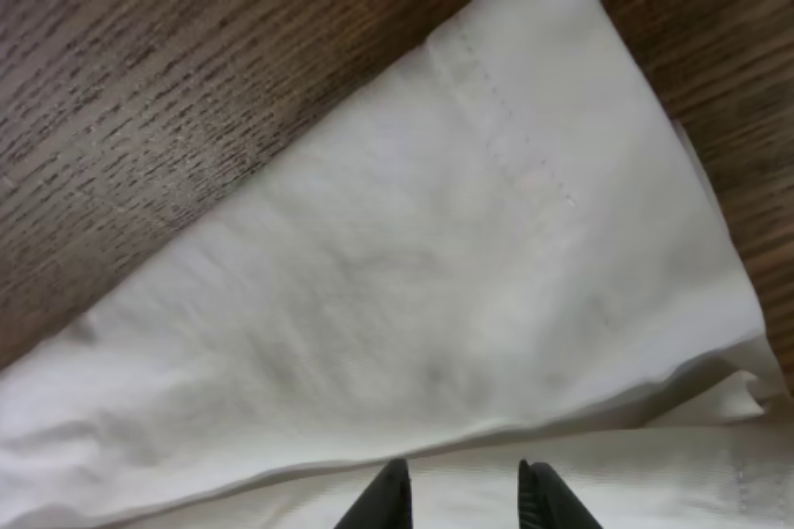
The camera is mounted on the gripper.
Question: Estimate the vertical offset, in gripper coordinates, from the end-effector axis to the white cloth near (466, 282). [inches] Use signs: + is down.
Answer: -1.0

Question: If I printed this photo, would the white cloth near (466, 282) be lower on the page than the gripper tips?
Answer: no

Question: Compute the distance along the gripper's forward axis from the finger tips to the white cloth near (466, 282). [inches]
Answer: 1.3

